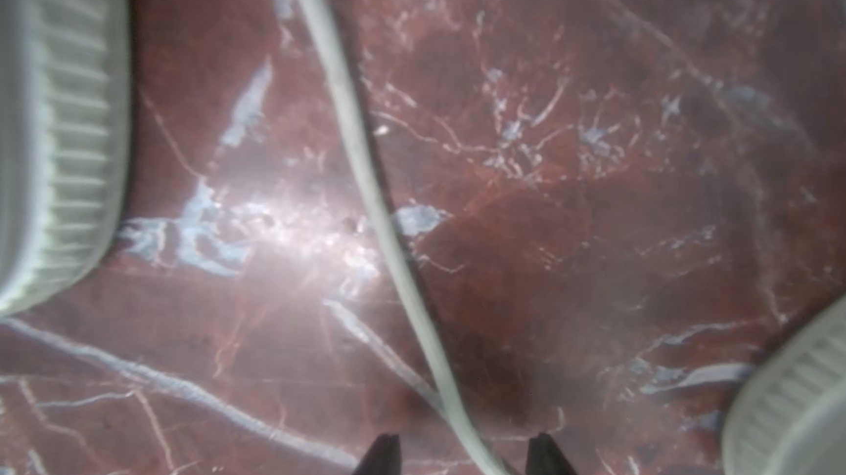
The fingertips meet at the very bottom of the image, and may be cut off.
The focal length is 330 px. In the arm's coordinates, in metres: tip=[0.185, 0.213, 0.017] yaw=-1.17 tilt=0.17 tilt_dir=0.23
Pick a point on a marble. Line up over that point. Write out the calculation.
Marble: at (657, 149)
Where the gripper would land: (462, 420)
Offset right in the image ≈ 0.047 m
Offset up in the image ≈ 0.077 m
Image right, in the arm's axes = (cos(yaw), sin(yaw)) = (cos(-1.17), sin(-1.17)) = (0.390, -0.921)
Image up, in the arm's axes = (-sin(yaw), cos(yaw)) = (0.921, 0.390)
Move = offset right · image right + offset up · image up = 0.047 · (0.390, -0.921) + 0.077 · (0.921, 0.390) = (0.089, -0.013) m
Goal = tip + move = (0.185, 0.213) + (0.089, -0.013) = (0.274, 0.200) m
Distance to move = √(0.089² + (-0.013)²) = 0.090 m
Lined up before moving (within 0.02 m)? 0.090 ≥ 0.02, so no
